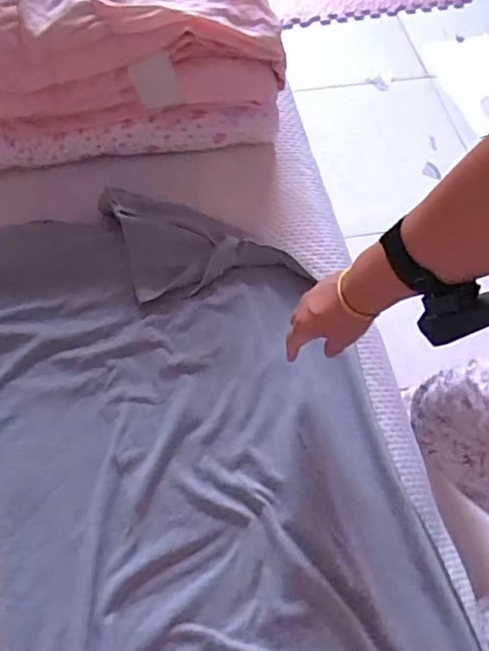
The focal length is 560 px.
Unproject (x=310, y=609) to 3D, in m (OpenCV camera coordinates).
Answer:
(0.069, 0.298, 0.645)

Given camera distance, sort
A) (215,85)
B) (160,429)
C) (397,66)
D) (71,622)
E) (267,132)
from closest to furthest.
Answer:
1. (71,622)
2. (160,429)
3. (215,85)
4. (267,132)
5. (397,66)

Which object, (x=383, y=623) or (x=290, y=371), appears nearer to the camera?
(x=383, y=623)

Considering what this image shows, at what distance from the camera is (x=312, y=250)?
2.705ft

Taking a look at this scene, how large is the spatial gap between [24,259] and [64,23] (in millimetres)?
327

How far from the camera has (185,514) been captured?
678 mm

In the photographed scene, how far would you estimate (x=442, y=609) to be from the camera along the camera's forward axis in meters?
0.653

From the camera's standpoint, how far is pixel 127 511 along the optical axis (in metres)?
0.672

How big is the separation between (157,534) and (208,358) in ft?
0.702

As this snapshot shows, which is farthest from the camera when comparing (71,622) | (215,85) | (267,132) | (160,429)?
(267,132)

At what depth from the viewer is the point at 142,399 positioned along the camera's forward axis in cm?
72.0

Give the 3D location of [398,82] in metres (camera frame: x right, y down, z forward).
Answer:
(0.486, -0.766, 1.709)

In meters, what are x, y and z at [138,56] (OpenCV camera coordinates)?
(-0.147, -0.373, 0.734)

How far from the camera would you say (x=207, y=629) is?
644mm

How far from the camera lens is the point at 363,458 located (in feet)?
2.301

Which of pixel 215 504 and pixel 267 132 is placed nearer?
pixel 215 504

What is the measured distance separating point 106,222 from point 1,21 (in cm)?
30.7

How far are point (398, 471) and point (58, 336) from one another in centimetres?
45.9

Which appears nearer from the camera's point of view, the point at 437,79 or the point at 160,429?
the point at 160,429

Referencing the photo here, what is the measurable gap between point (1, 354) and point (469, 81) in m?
1.659

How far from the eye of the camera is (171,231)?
0.785 meters

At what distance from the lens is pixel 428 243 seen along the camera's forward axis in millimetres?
430

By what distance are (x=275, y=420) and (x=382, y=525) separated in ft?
0.540
